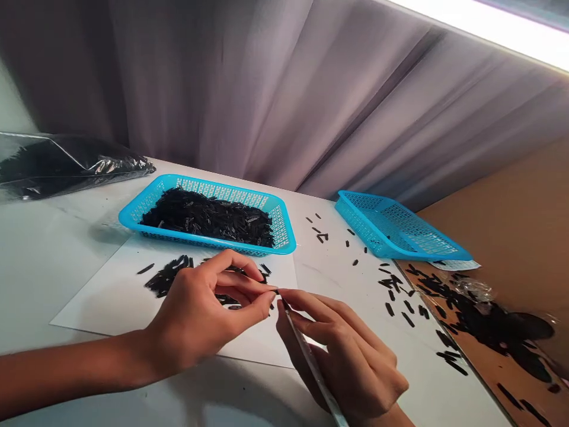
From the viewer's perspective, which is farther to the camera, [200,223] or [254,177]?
[254,177]

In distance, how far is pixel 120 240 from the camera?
0.775 ft

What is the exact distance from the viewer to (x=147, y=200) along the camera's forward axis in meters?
0.272

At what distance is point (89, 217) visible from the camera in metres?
0.241

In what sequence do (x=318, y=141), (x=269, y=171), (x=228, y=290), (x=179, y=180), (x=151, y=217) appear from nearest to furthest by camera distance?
(x=228, y=290), (x=151, y=217), (x=179, y=180), (x=318, y=141), (x=269, y=171)

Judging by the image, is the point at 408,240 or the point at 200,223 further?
the point at 408,240

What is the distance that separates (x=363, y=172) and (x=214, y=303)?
0.568m

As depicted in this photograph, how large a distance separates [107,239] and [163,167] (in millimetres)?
336

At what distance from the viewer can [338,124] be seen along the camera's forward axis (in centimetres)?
45.5

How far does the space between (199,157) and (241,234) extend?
0.371 m

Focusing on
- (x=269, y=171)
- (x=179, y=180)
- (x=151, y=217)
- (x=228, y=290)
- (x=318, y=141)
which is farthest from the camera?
(x=269, y=171)

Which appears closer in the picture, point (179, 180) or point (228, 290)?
point (228, 290)

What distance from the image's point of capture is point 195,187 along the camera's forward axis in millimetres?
375

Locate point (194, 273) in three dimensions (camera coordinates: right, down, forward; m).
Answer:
(-0.073, 0.066, 0.139)

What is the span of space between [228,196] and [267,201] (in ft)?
0.305

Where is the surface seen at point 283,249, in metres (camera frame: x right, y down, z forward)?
(-0.004, 0.077, 0.312)

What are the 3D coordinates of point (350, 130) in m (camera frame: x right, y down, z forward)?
(0.144, -0.255, 0.480)

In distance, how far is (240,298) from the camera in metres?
0.184

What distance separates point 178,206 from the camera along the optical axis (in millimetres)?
308

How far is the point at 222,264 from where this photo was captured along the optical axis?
15.7 centimetres

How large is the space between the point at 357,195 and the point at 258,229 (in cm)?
39.0

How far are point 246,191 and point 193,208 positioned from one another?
0.144 metres

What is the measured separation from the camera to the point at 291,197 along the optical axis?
22.93 inches
